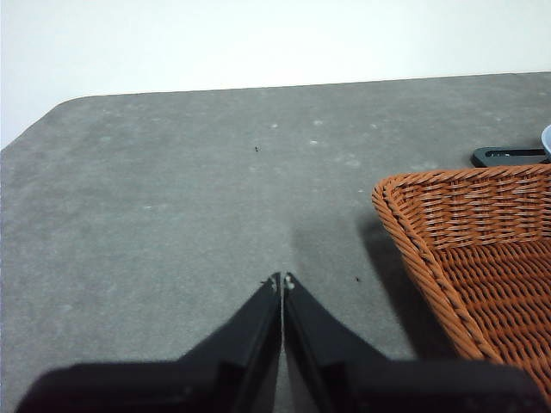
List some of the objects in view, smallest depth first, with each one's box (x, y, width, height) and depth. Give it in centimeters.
1. brown wicker basket: [372, 164, 179, 238]; 31.7 cm
2. black plastic object: [471, 147, 77, 20]; 45.3 cm

